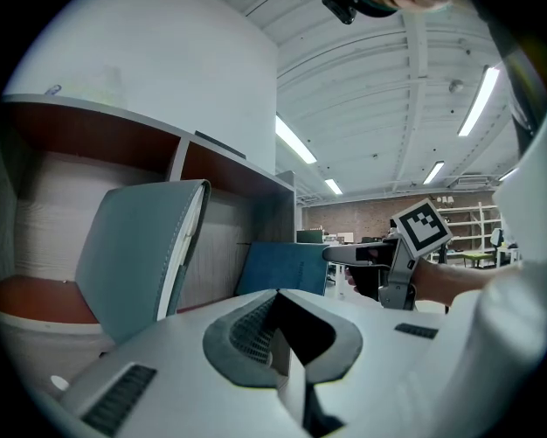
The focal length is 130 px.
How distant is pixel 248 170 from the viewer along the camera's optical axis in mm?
222

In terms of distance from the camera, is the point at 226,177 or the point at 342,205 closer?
the point at 226,177

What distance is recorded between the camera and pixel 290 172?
1.103 feet

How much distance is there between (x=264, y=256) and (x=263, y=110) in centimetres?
56.5

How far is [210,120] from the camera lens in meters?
0.285

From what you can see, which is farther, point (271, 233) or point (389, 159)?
point (389, 159)

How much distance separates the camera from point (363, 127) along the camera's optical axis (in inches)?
65.61

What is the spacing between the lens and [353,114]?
1.492 m

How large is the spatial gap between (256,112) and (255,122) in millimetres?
60

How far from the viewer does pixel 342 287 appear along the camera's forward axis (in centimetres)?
270.1

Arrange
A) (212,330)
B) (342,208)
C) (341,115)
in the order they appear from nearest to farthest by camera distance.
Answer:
(212,330) → (341,115) → (342,208)

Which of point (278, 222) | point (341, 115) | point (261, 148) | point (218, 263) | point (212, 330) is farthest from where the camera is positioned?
point (341, 115)

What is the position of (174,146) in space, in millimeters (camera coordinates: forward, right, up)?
(137, -129, 95)

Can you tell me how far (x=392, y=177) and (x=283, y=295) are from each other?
4643mm

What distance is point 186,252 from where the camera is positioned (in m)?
0.087

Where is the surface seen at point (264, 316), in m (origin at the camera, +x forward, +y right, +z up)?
(0.082, -0.007, -0.070)

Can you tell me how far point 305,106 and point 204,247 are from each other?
83.52 inches

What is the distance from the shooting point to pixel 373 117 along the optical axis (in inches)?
56.25

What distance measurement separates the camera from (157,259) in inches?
2.79

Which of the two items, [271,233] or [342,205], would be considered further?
[342,205]

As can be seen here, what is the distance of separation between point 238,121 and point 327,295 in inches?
116.62

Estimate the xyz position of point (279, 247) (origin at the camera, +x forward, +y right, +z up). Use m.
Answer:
(0.307, 0.013, -0.068)

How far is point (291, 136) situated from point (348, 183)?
2.997 meters
